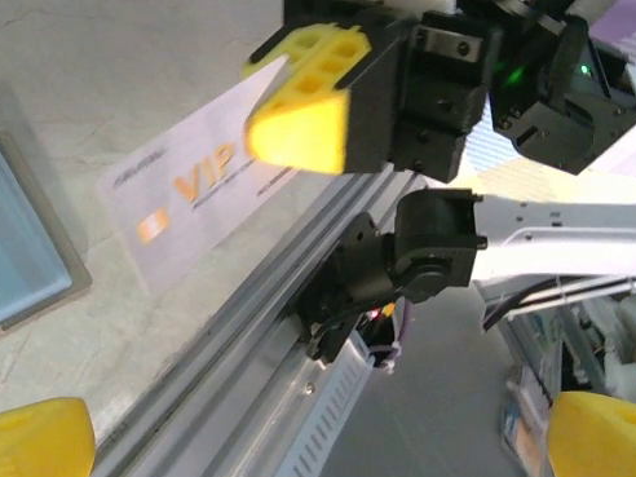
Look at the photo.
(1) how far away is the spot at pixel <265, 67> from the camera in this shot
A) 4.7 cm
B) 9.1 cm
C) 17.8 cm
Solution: C
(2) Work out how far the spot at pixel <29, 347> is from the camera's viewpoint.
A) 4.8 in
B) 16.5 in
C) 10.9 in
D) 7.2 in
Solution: C
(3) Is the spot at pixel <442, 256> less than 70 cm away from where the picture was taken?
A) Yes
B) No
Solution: A
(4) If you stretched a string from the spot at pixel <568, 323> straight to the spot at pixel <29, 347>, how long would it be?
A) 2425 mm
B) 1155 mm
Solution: B
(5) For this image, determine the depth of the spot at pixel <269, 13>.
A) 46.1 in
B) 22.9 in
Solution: B
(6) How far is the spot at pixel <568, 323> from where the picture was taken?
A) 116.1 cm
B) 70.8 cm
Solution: A
